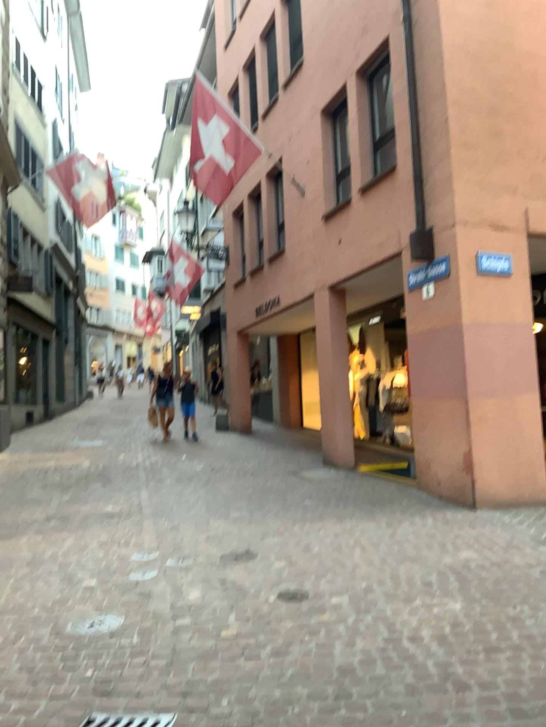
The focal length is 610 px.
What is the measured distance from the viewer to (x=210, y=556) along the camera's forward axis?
174 inches

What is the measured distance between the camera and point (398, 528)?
4.61 meters

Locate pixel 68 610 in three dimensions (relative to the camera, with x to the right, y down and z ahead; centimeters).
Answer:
(-121, 152, 363)

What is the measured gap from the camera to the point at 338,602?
3607 millimetres

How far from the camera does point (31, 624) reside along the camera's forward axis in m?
3.38

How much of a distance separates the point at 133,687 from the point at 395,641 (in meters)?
1.27

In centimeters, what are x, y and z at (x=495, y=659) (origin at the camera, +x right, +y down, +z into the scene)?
(103, 140, 282)

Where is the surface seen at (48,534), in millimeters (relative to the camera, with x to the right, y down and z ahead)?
(-1790, 1430, 4879)

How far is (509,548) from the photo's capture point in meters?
4.06

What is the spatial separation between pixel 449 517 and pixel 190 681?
8.90 feet

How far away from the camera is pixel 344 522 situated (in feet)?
15.9

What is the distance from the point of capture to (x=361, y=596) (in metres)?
3.67

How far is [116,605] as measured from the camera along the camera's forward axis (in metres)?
3.76

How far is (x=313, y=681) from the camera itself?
2646 millimetres
